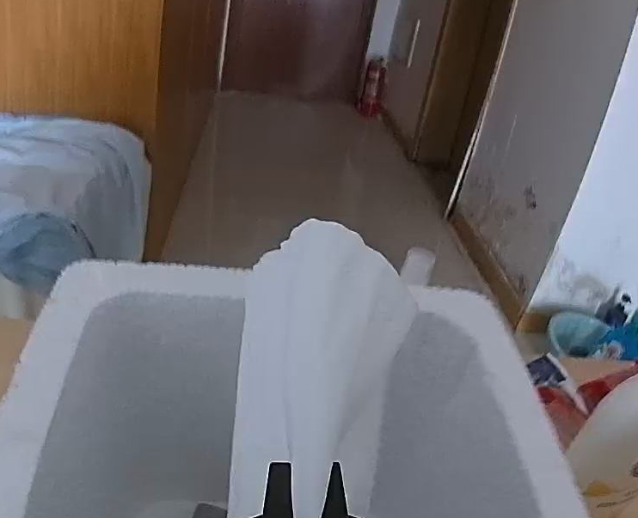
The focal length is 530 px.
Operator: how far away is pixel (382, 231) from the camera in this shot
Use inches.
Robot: 89 inches
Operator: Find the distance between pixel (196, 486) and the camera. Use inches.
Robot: 10 inches
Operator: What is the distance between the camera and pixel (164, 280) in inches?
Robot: 8 inches
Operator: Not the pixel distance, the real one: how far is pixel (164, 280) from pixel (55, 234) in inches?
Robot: 38 inches
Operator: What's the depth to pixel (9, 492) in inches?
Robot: 4 inches
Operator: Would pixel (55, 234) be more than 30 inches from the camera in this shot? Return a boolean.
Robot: true
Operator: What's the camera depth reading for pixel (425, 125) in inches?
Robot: 115 inches
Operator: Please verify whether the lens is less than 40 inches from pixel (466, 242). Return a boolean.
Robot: false
